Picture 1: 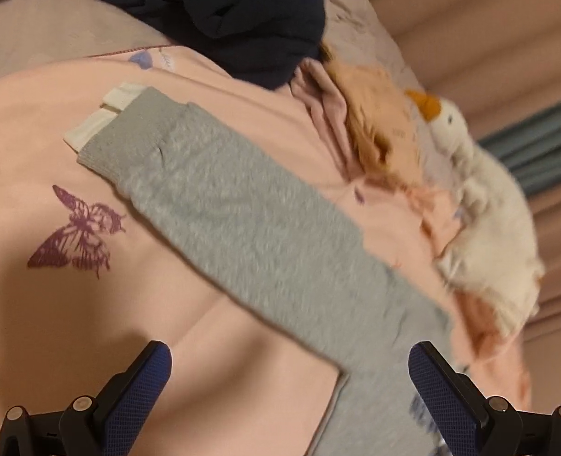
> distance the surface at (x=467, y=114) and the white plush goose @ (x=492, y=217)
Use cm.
72.6 cm.
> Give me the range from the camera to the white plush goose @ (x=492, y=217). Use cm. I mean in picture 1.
53.2 cm.
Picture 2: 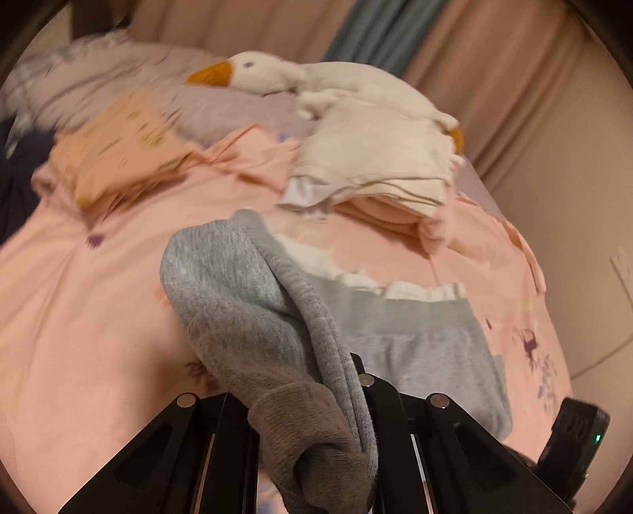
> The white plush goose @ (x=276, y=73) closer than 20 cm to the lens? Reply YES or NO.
NO.
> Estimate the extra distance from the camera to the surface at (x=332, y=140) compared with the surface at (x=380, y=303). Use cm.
7.0 cm.
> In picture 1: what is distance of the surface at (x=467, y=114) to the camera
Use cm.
97.8 cm.
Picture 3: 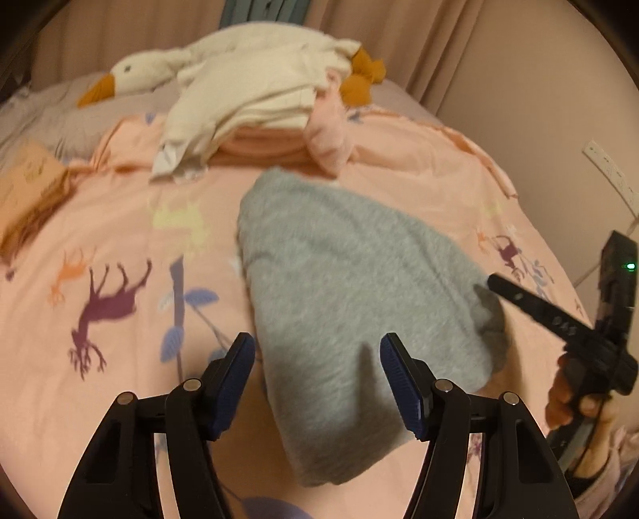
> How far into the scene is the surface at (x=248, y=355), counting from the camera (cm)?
10.3 cm.
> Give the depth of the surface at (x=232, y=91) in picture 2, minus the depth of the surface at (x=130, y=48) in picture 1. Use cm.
22.3 cm.
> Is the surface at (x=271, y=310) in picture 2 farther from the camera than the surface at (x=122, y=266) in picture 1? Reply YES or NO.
NO.
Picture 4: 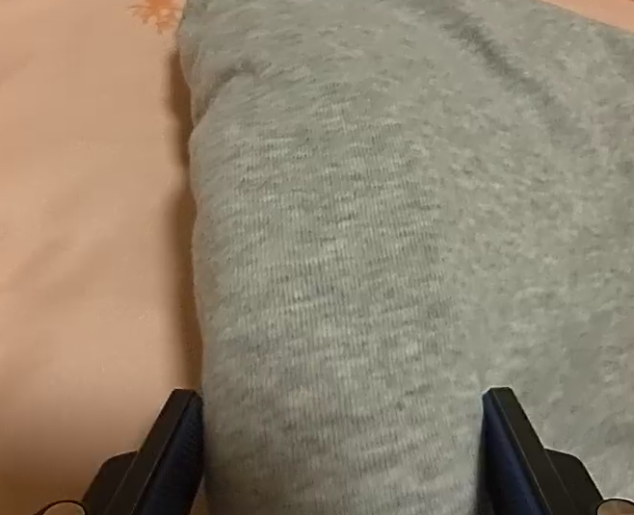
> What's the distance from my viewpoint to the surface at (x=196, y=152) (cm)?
14.1 cm.
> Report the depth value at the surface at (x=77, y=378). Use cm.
13.6 cm.
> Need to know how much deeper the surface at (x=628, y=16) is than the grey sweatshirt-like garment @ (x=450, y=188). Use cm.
24.0 cm.
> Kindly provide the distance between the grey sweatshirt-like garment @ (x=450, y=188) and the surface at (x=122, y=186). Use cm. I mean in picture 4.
9.9 cm.
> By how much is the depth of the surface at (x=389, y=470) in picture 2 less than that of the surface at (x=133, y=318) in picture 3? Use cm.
12.1 cm.
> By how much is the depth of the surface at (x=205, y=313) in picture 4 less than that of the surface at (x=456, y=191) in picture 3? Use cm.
32.8 cm.
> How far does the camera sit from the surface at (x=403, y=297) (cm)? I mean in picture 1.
31.6 cm.
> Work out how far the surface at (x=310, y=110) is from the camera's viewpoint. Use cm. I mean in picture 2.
49.8 cm.
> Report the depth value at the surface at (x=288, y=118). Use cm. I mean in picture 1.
29.9 cm.
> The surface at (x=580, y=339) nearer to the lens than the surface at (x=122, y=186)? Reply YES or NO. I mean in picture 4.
YES.
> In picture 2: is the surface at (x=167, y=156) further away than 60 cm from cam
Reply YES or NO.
NO.
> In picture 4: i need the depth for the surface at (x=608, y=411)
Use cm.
13.1 cm.
